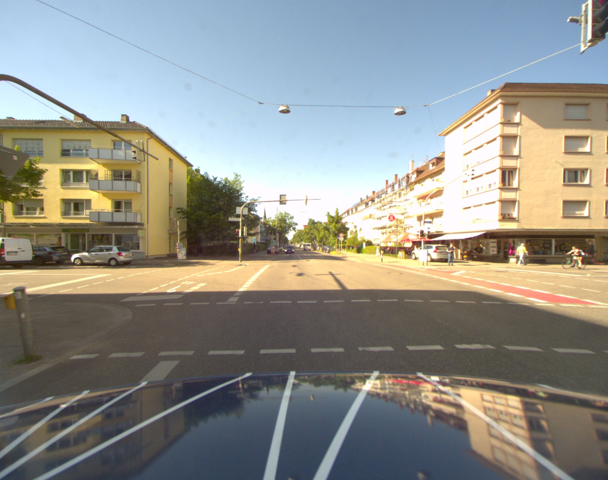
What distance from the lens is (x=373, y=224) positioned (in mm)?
56212

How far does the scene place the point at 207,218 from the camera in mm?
26501

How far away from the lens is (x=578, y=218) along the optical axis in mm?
22462

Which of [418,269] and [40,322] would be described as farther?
[418,269]

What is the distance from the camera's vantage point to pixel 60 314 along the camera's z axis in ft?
19.3

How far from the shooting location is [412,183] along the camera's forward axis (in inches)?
1604

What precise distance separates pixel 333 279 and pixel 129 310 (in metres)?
8.01

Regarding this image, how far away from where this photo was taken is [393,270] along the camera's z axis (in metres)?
16.0

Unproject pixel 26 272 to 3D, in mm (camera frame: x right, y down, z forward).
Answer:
(-15735, 1822, 13196)

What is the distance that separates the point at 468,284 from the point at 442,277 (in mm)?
2311

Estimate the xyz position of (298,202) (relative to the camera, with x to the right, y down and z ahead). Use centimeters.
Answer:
(-52, -330, 2180)

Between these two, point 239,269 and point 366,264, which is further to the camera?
point 366,264

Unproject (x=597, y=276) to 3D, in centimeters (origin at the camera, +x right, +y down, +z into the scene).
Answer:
(1652, 209, 1466)

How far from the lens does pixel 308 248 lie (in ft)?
211

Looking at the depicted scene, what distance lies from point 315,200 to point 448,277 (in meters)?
12.2

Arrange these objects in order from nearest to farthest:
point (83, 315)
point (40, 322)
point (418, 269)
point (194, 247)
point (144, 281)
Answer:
1. point (40, 322)
2. point (83, 315)
3. point (144, 281)
4. point (418, 269)
5. point (194, 247)

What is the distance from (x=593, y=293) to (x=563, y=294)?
1.25 metres

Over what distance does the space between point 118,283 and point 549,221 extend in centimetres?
3162

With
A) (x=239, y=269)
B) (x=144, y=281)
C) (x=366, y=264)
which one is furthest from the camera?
(x=366, y=264)

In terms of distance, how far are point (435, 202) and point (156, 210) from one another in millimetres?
34331

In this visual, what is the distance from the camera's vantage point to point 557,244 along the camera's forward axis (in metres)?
25.2

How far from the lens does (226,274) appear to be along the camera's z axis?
43.3 ft
